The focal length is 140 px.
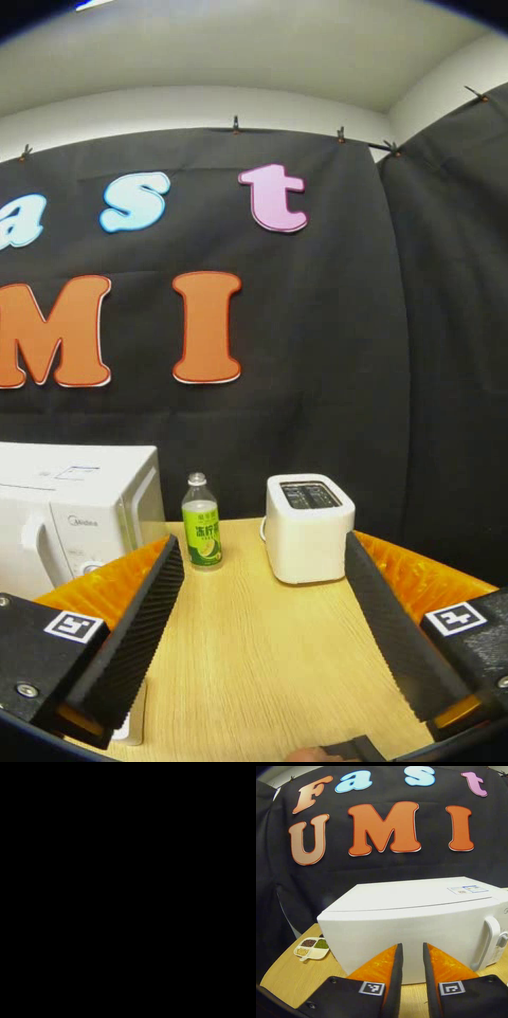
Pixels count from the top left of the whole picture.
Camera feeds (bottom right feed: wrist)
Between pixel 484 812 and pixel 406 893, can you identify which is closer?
pixel 406 893

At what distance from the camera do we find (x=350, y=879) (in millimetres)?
724

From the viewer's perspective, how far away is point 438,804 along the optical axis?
539mm

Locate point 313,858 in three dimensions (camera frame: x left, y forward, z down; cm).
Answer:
(41.2, 71.5, -21.0)

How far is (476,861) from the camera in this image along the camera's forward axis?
58.9cm

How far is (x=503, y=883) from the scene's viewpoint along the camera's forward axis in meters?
0.587

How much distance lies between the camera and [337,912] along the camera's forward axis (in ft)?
0.762

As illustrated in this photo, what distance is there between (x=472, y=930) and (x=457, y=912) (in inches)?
2.42

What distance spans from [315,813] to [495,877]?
1.162 meters

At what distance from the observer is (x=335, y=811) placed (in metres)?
0.622

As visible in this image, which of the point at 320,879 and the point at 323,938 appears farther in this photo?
the point at 320,879

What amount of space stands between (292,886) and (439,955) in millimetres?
1021

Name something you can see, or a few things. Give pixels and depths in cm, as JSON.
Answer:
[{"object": "white microwave", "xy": [410, 918], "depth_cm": 19.5}]

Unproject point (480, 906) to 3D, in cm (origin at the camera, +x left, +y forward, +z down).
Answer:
(-16.5, 18.8, 3.1)

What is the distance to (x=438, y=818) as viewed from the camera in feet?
1.846

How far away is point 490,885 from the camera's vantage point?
0.942 ft

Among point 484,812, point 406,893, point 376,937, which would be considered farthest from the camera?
point 484,812

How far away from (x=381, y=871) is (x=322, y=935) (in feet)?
1.554
